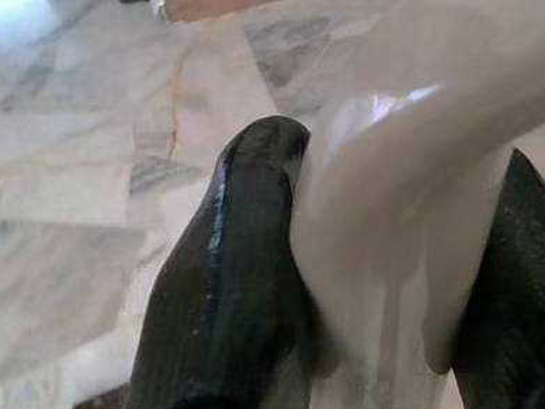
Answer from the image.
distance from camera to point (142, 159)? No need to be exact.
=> 119 centimetres.
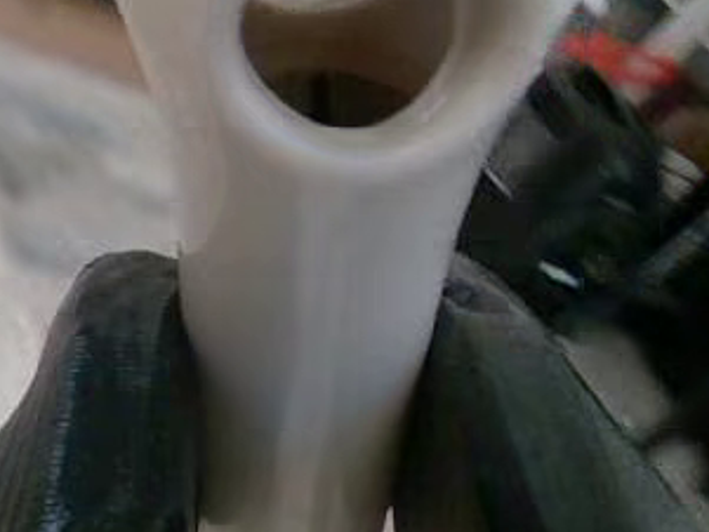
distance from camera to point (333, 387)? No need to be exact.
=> 8 centimetres.
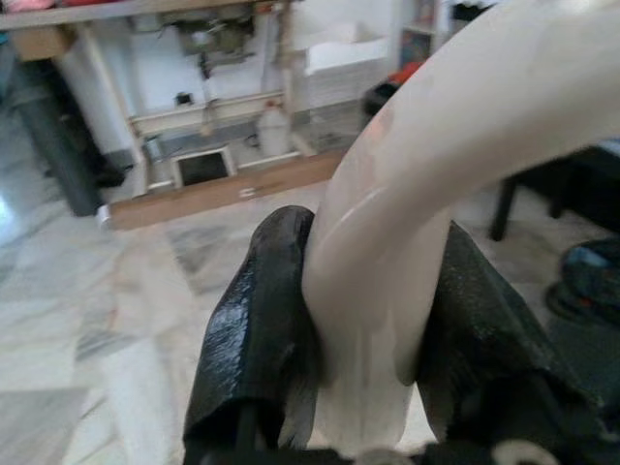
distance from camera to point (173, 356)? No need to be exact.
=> 101 centimetres.
